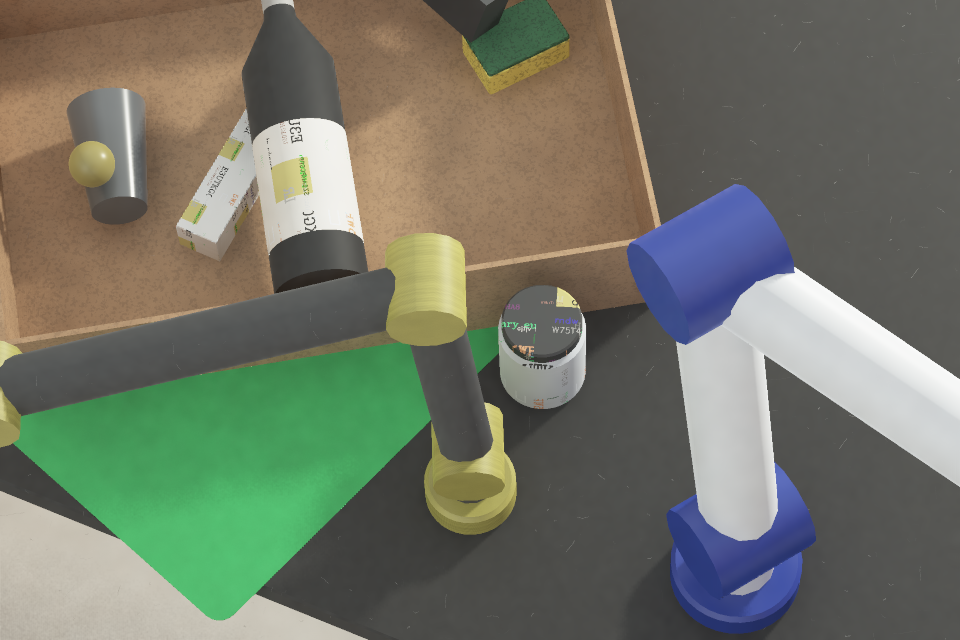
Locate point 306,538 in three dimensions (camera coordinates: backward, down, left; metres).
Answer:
(-2.777, 0.197, 0.156)

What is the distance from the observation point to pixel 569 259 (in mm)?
2771

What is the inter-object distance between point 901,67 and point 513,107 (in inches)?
14.89

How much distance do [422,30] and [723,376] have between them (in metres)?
0.722

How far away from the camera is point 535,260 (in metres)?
2.762

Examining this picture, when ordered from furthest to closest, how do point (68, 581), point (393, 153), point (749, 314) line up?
1. point (68, 581)
2. point (393, 153)
3. point (749, 314)

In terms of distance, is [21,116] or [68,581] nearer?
[21,116]

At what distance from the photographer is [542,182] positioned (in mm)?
2931

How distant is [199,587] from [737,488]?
20.49 inches

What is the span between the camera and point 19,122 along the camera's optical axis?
2.975 m

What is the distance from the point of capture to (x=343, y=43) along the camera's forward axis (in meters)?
3.005

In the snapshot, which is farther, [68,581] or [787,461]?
[68,581]

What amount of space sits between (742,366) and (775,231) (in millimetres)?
139

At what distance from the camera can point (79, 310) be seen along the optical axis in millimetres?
2882

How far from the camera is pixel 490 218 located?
2.915 meters

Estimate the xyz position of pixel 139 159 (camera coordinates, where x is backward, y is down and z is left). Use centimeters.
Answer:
(-289.1, -15.1, 32.0)

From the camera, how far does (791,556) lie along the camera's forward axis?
2.655 m
